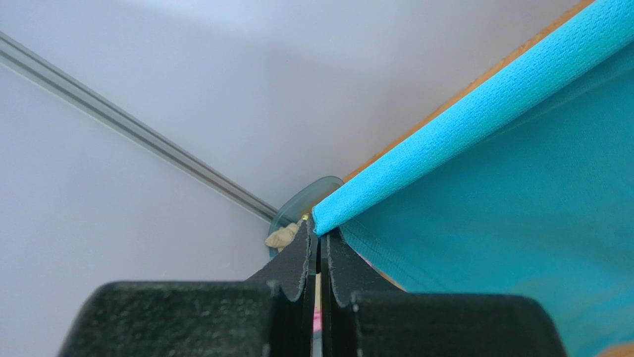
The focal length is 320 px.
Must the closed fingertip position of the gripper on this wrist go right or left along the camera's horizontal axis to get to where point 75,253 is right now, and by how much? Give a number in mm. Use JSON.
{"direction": "left", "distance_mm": 349}

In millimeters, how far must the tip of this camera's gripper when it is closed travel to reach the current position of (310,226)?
28

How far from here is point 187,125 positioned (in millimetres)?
680

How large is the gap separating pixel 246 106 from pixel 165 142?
0.19 meters

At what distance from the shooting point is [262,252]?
2.537ft

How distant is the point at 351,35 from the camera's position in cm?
63.3

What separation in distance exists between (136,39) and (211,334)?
2.199ft

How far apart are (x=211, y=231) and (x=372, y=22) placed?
534 mm

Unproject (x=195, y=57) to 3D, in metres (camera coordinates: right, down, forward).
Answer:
(-0.236, -0.232, 0.599)

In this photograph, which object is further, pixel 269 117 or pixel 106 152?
pixel 269 117

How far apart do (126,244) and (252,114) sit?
13.70 inches

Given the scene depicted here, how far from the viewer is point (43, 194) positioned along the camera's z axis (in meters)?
0.46

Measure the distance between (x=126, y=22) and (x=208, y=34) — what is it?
0.13 m

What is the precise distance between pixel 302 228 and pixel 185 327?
8.9cm

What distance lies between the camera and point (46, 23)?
0.52 meters

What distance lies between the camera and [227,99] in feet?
2.18

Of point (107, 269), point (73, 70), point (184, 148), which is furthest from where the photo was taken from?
point (184, 148)

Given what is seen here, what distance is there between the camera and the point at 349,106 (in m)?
0.74

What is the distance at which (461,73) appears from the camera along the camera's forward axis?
74.6cm

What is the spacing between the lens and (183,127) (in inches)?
26.82

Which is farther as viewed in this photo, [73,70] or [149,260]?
[73,70]

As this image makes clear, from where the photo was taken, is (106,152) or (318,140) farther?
(318,140)

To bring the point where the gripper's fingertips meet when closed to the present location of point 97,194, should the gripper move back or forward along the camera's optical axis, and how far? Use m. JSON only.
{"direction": "forward", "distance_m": 0.376}

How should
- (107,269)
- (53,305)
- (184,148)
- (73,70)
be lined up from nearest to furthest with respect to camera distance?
(53,305)
(107,269)
(73,70)
(184,148)

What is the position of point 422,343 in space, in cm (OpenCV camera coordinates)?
(0.9, 1.5, 2.9)

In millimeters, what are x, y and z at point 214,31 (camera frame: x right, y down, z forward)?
(-193, -270, 577)

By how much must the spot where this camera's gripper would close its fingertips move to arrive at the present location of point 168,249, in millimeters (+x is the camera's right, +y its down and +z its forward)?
(-272, 101, 421)
